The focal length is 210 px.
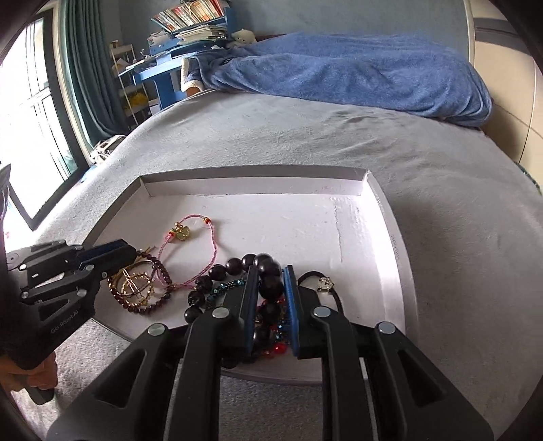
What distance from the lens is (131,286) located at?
0.155 meters

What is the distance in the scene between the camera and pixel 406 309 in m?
0.100

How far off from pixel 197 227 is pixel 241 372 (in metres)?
0.148

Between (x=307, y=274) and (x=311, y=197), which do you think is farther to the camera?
(x=311, y=197)

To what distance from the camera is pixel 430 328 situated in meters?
0.108

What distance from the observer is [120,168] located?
0.353 meters

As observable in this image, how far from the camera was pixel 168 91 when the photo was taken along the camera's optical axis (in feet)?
4.669

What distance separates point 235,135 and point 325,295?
361mm

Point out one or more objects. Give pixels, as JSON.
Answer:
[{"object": "small dark-bead bracelet", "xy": [149, 302]}, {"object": "black hair tie", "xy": [325, 284]}]

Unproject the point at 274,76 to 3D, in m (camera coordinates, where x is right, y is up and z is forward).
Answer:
(0.021, 0.588, 0.694)

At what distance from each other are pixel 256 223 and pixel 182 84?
92.4cm

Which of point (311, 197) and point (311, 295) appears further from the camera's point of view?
point (311, 197)

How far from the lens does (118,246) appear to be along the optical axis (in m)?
0.144

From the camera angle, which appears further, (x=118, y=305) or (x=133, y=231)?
(x=133, y=231)

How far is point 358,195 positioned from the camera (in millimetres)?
211

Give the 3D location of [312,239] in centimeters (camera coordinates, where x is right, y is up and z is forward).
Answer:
(3.9, -1.5, 18.2)

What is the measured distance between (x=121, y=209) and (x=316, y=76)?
770 millimetres

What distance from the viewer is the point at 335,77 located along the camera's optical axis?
2.005ft
